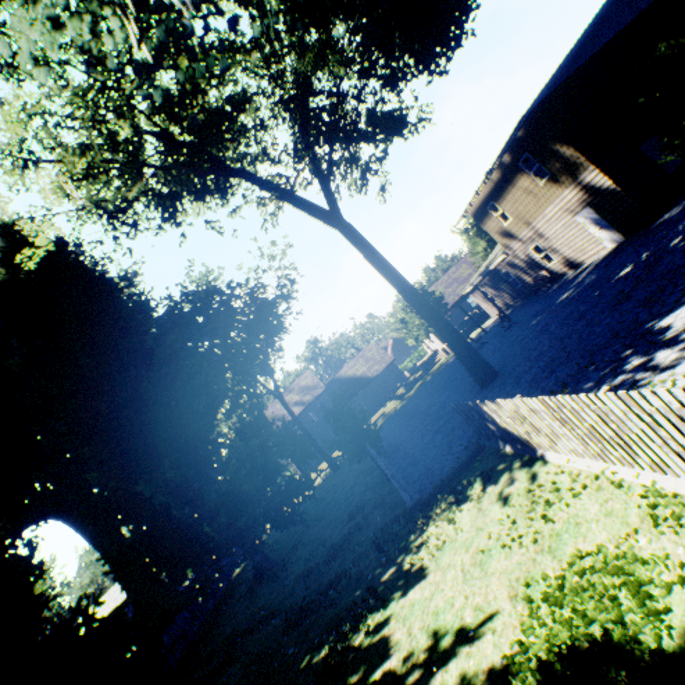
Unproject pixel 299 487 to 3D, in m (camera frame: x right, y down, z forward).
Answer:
(-2.32, 7.72, 24.18)

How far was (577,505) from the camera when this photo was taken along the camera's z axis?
6.23m

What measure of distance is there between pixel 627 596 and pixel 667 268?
34.0 ft

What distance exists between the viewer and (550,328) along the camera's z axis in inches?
665

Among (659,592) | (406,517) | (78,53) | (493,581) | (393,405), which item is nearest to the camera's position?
(659,592)

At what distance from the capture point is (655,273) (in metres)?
12.3

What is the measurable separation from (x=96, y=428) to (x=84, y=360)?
355 centimetres

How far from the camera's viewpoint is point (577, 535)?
5692mm

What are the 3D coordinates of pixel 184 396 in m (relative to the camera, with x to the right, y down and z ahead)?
(-8.52, 2.88, 23.91)

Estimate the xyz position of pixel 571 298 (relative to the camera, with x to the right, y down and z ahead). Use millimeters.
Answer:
(9596, -1892, 18704)

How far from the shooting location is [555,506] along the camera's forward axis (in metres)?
6.64

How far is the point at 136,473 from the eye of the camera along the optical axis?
76.6 ft

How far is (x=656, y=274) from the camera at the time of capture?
1211 centimetres

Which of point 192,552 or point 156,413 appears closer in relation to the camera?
point 192,552

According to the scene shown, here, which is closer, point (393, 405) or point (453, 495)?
point (453, 495)

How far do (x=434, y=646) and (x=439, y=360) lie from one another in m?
38.5

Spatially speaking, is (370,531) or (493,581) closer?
(493,581)

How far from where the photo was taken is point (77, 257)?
2455 cm

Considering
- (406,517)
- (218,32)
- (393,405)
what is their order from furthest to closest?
(393,405) > (218,32) > (406,517)

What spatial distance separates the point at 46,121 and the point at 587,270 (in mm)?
26208

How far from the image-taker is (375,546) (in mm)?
11402

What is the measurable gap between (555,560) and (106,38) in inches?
546

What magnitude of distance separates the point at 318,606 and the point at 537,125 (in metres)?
20.2
